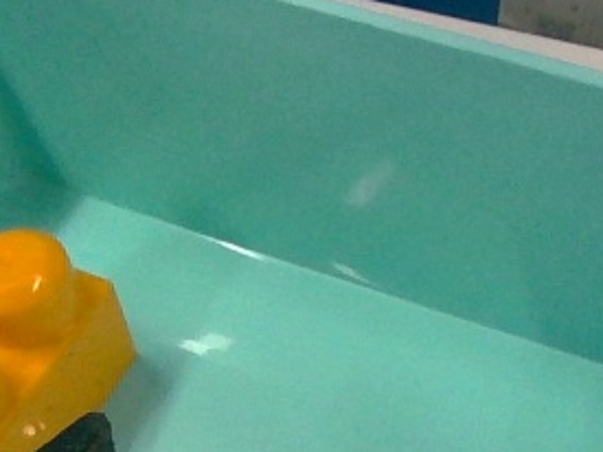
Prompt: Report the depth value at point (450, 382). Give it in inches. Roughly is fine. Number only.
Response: 10

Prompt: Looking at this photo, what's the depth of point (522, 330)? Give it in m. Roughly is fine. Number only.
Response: 0.27

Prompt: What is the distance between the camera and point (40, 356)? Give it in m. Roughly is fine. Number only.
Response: 0.23

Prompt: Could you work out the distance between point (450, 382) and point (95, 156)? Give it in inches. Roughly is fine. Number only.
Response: 5

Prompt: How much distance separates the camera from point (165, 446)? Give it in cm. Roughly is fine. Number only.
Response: 25

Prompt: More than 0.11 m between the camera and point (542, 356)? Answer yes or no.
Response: yes

